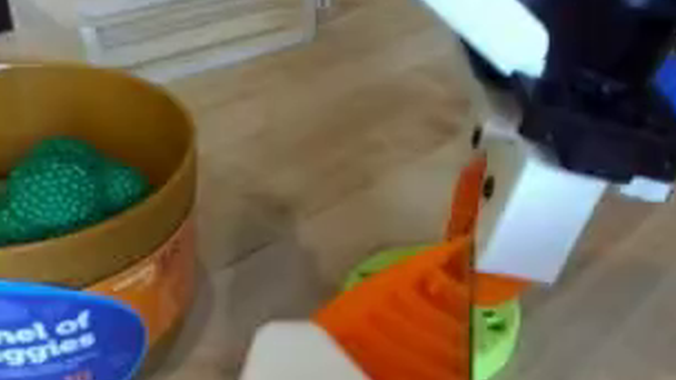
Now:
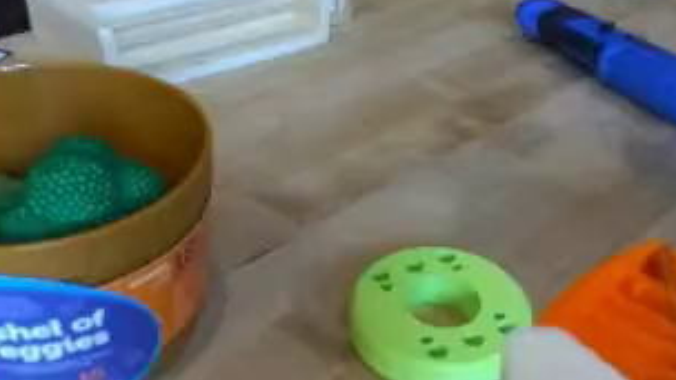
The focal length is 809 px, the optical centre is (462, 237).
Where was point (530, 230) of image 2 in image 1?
hidden
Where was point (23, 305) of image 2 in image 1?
[6, 309]
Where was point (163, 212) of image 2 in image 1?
[147, 213]
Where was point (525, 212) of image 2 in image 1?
hidden
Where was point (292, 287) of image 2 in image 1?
[279, 287]
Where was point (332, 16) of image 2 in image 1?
[318, 13]
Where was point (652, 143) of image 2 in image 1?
hidden
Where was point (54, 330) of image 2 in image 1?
[38, 333]
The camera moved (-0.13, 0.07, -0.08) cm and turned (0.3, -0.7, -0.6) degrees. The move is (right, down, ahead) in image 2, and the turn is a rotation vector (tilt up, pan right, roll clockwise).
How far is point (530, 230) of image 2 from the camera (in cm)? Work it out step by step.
Match in image 1: hidden, so can't triangulate
Depth ≈ 48.5 cm
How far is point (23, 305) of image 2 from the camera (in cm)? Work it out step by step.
Match in image 1: (6, 309)
Lens distortion: small
Corrected for the turn = (6, 309) rotated by (-0.3, 0.7, 0.6) degrees = (18, 308)
Parallax in x = 18 - 23 = -5 px, too small to triangulate
Depth ≈ 28.4 cm
